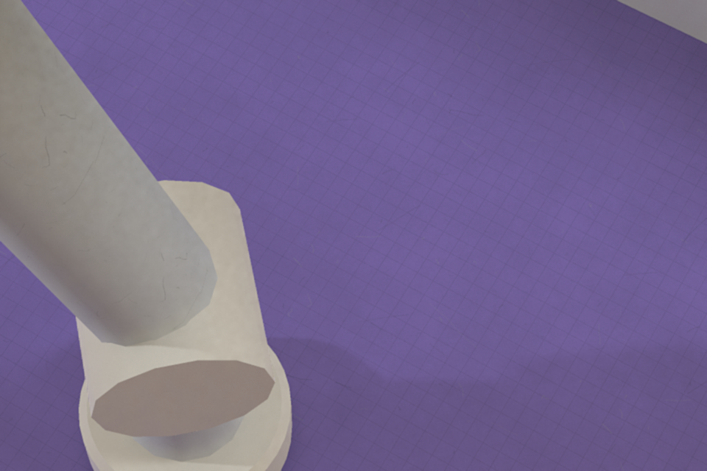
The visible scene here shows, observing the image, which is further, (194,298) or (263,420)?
(263,420)

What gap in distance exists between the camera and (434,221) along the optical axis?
92.0 cm

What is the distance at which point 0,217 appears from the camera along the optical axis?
60.1cm

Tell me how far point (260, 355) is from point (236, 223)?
60 millimetres

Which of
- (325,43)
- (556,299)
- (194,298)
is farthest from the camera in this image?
(325,43)

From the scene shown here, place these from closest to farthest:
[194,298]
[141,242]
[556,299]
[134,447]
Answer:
[141,242]
[194,298]
[134,447]
[556,299]

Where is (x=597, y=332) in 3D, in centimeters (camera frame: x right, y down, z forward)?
(11.7, 4.6, 89.4)

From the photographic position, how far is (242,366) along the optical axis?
71.5 cm

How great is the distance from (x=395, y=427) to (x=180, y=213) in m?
0.218

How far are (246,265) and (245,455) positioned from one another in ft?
0.383

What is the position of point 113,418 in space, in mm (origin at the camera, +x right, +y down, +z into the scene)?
(-94, 72, 734)

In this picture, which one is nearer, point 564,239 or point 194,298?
point 194,298

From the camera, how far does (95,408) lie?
2.368 ft

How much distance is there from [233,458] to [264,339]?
10.5cm

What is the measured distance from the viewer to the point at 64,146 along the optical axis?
58.6cm

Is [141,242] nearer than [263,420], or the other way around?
[141,242]

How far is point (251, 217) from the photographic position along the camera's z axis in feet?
3.018

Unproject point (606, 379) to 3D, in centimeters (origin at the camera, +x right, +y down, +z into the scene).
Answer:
(11.9, 6.8, 88.3)

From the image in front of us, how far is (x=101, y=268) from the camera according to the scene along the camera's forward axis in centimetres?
64.6

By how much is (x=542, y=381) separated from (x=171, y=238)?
0.878 feet

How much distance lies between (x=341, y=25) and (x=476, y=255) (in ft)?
0.487

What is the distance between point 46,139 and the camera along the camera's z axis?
22.66 inches

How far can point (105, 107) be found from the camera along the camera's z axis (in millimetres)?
947
